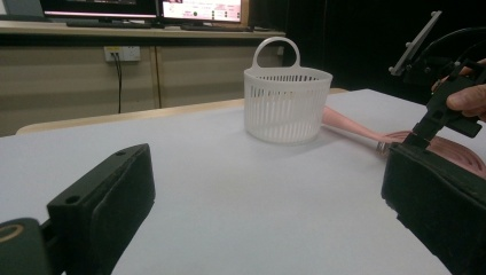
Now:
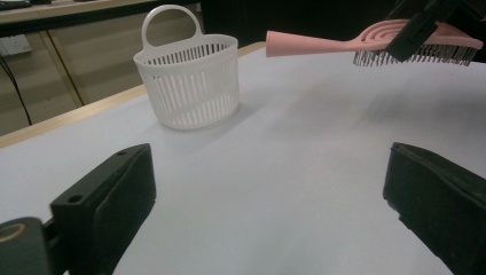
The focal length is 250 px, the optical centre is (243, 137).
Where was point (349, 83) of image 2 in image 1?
hidden
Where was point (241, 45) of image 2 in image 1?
hidden
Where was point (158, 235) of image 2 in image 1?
[239, 215]
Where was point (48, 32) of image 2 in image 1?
[156, 48]
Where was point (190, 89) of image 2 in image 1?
[284, 107]
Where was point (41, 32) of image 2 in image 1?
[151, 48]
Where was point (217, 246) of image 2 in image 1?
[291, 239]
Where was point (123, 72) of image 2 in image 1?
[201, 92]
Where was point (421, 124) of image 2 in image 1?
out of view
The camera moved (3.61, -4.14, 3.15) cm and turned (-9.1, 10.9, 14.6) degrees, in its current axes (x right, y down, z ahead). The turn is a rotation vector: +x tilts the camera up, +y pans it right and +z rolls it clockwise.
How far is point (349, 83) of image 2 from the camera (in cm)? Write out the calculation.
In image 1: hidden, so can't triangulate
Depth by eye ≈ 42.1 cm
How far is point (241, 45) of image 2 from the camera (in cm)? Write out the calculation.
In image 1: hidden, so can't triangulate
Depth by eye ≈ 149.6 cm
